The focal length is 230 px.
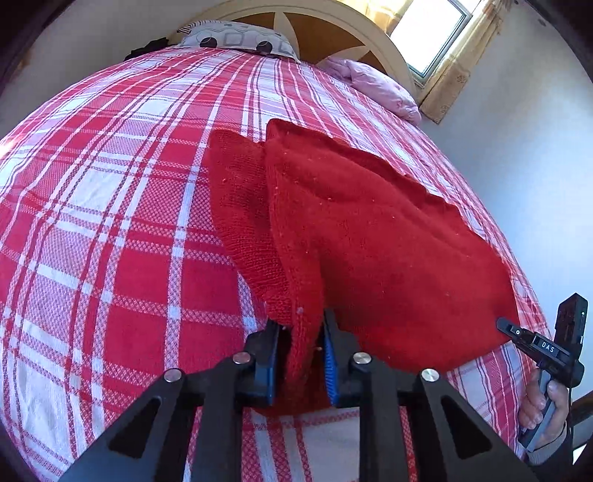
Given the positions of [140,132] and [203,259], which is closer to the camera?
[203,259]

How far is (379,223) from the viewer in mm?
168

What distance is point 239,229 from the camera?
0.128m

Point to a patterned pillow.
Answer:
(237, 37)

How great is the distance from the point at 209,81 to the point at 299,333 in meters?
0.464

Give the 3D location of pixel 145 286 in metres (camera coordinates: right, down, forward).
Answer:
(-0.085, 0.017, 0.105)

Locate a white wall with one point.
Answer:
(519, 167)

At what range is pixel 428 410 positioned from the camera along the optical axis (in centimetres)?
4.9

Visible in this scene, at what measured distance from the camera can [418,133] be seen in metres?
0.960

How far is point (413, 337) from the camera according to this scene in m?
0.138

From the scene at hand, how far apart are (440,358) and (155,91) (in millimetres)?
484

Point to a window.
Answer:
[430, 33]

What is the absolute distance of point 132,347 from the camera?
0.276 feet

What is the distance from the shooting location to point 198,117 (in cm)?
22.0

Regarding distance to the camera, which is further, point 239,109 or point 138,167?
point 239,109

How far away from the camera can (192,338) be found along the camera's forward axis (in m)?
0.101

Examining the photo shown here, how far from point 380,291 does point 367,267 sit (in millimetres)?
18

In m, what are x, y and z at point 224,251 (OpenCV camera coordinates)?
(-0.046, -0.002, 0.139)

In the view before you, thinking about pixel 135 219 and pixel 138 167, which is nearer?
pixel 135 219

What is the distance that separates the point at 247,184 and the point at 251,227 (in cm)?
3.4

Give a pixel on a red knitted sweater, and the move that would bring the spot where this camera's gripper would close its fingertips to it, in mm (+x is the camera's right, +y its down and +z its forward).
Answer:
[370, 230], offset (53, -53, 29)

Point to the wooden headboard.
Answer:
[333, 33]
